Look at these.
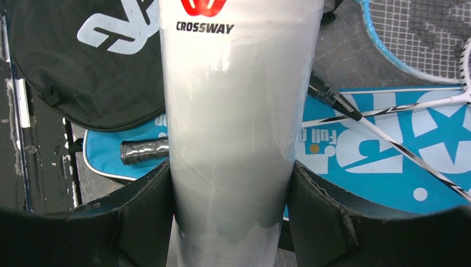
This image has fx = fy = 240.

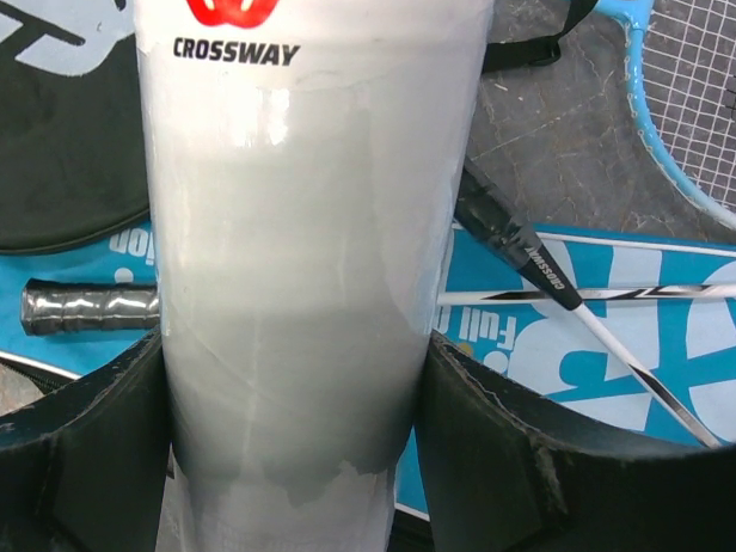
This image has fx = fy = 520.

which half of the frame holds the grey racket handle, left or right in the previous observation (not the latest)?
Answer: left
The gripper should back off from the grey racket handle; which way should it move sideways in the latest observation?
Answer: right
